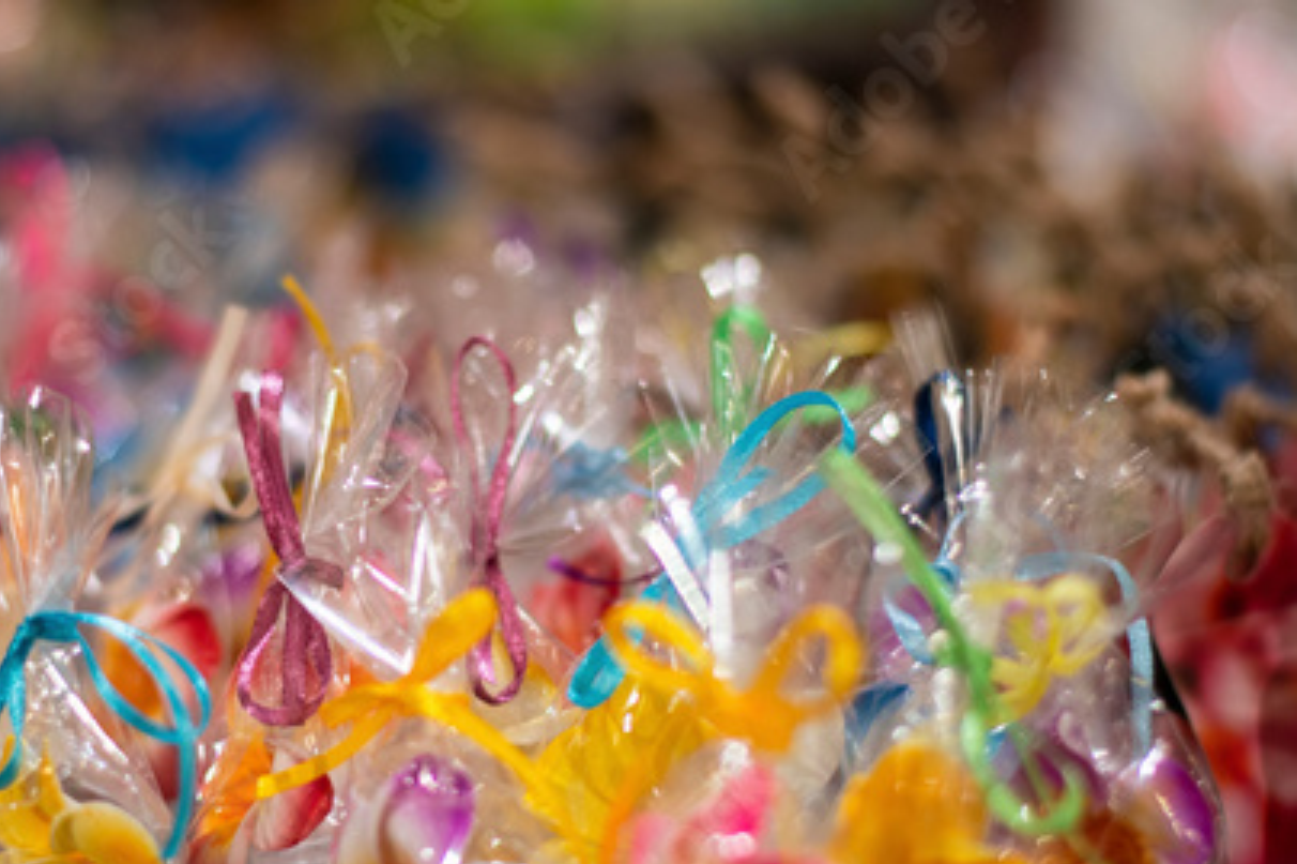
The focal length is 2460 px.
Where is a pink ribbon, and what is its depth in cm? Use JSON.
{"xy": [290, 557], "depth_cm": 45.8}
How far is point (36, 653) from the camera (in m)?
0.471
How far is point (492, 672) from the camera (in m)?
0.460
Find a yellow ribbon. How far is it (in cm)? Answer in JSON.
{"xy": [768, 682], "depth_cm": 42.3}
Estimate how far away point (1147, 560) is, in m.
0.471
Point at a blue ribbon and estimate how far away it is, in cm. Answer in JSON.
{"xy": [720, 525], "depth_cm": 46.4}
